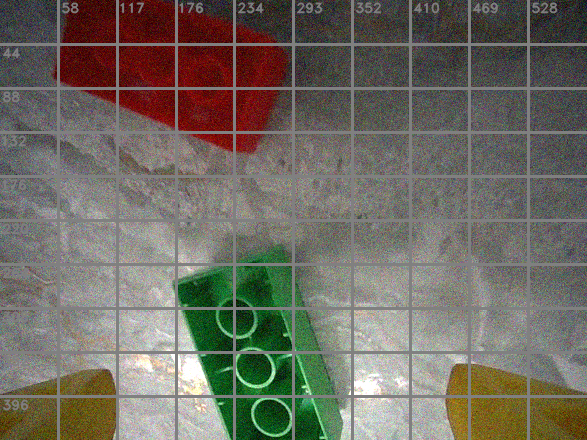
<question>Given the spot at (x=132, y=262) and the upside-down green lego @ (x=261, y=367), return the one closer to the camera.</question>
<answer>the upside-down green lego @ (x=261, y=367)</answer>
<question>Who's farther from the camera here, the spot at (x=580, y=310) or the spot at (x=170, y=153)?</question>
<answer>the spot at (x=170, y=153)</answer>
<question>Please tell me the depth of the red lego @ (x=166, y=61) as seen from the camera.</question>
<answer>12 cm</answer>
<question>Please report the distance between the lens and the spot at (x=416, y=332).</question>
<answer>13 cm</answer>
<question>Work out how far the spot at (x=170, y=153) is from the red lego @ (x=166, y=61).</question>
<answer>3 cm</answer>
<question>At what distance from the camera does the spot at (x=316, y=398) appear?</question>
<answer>12 cm</answer>
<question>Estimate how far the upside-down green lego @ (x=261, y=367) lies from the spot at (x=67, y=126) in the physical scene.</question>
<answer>11 cm</answer>
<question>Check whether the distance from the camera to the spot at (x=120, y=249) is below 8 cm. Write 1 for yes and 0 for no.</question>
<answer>0</answer>
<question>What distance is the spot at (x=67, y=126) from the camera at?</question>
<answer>15 cm</answer>
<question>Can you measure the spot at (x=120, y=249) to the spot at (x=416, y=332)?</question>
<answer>11 cm</answer>
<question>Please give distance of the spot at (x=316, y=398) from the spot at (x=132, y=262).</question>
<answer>8 cm</answer>
